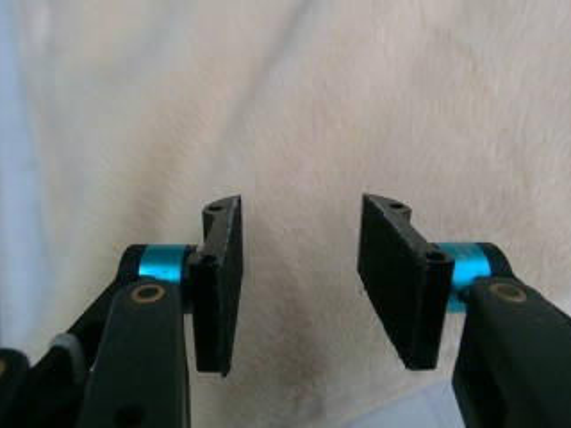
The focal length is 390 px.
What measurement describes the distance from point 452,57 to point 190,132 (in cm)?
11.0

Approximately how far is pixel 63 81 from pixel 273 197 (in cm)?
11.0

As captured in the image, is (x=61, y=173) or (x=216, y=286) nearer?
(x=216, y=286)

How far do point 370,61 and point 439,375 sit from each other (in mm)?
119

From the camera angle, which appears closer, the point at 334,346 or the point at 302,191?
the point at 334,346

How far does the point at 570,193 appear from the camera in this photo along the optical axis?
0.448 feet

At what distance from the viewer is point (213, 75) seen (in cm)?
16.2

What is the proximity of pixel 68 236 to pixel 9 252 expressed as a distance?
2.2cm

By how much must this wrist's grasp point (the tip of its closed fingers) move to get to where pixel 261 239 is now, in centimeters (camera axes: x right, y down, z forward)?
(-1.0, 0.2, 2.0)

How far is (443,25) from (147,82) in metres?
0.128

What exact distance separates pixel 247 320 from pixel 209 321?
0.051m

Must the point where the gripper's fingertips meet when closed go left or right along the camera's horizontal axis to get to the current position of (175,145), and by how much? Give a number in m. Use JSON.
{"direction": "left", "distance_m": 0.045}

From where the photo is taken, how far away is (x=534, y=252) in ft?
0.423

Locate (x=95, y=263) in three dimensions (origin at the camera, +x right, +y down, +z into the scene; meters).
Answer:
(-0.066, 0.017, 0.131)

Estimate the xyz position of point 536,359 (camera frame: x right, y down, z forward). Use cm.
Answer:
(3.5, 2.0, 5.6)

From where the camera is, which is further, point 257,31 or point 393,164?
point 257,31

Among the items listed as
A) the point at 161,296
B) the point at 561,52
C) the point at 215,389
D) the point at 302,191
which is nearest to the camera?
the point at 161,296

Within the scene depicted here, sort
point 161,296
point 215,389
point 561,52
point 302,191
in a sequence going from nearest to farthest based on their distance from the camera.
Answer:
point 161,296 < point 215,389 < point 302,191 < point 561,52

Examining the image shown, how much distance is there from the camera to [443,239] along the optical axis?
131 mm

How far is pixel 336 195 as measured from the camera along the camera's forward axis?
0.138 m

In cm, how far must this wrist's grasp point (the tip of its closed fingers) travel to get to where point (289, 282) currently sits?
2.1

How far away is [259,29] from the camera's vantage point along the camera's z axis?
17.1 cm

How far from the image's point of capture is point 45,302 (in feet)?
0.415

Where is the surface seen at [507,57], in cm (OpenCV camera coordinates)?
(8.8, -6.2, 15.9)

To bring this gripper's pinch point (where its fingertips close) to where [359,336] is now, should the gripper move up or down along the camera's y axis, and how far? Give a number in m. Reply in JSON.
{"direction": "down", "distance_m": 0.031}

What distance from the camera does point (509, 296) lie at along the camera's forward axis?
0.071m

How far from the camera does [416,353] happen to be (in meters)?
0.076
